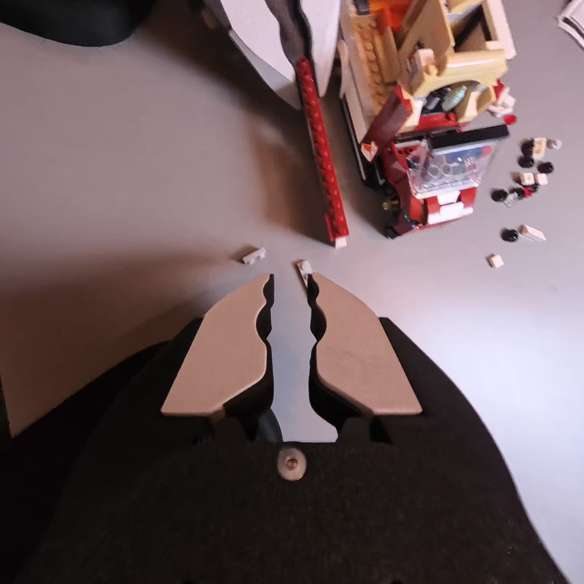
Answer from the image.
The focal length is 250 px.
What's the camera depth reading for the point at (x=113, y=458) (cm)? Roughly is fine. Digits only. 5
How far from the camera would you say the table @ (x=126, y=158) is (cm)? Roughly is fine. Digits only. 16
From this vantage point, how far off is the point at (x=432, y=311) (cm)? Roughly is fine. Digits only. 19
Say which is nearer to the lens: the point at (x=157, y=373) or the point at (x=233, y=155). point at (x=157, y=373)
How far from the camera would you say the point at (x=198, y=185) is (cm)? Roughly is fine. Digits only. 17
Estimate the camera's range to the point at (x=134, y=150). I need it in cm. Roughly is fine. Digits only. 16
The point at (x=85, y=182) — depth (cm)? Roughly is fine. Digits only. 16
